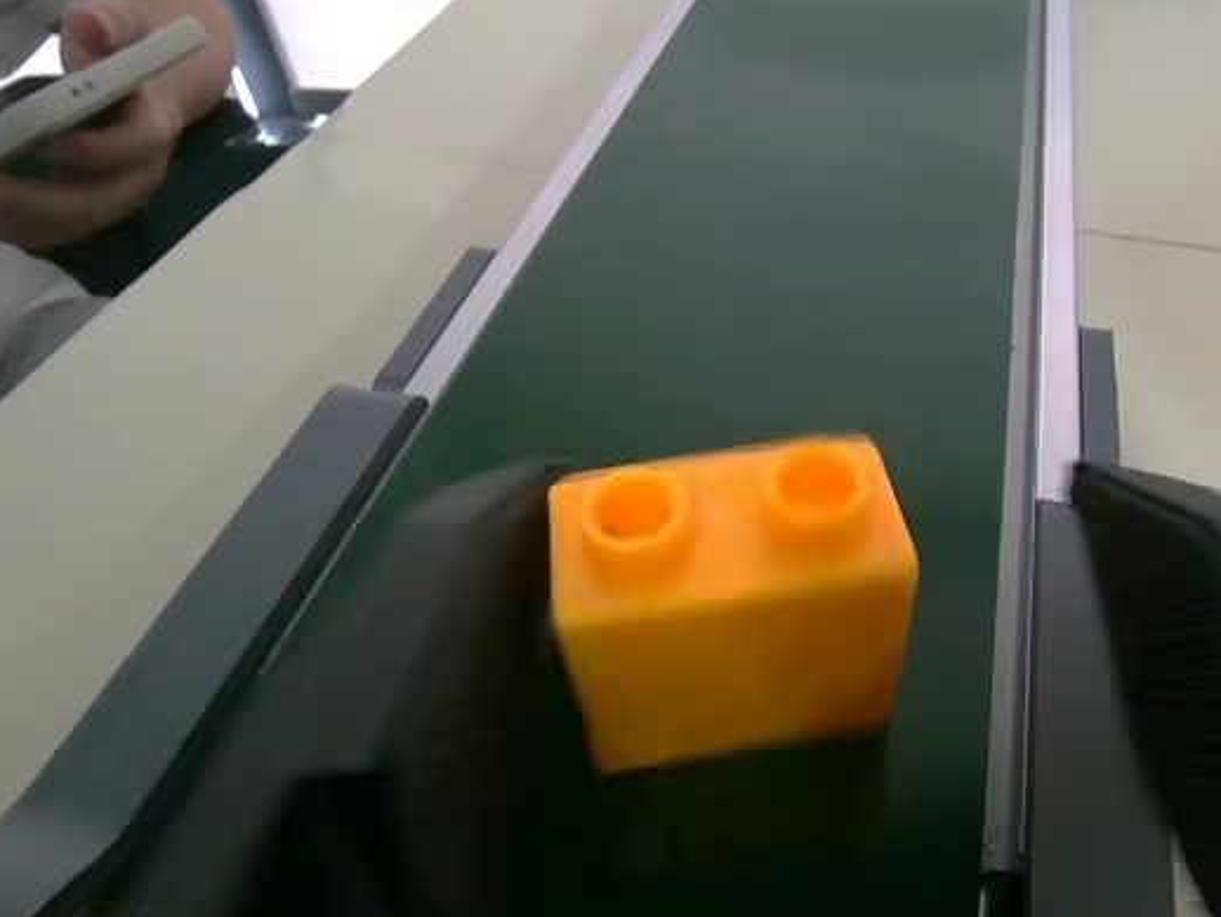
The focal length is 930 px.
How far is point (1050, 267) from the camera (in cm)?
15.1
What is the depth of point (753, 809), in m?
0.093
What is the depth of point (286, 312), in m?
0.261
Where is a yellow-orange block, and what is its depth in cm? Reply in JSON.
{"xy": [729, 604], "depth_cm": 8.3}
